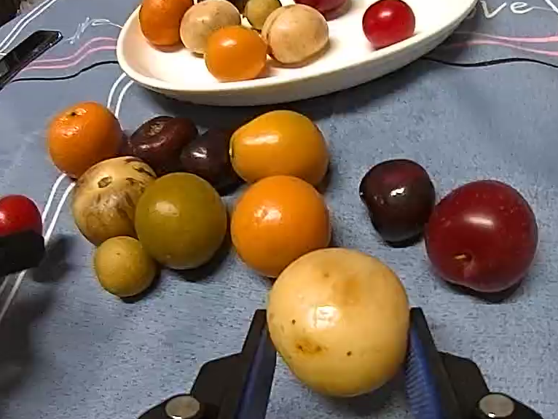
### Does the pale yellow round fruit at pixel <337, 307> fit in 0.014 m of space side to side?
No.

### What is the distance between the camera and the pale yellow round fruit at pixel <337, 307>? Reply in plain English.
Relative to the camera, the pale yellow round fruit at pixel <337, 307> sits at a depth of 0.098 m.

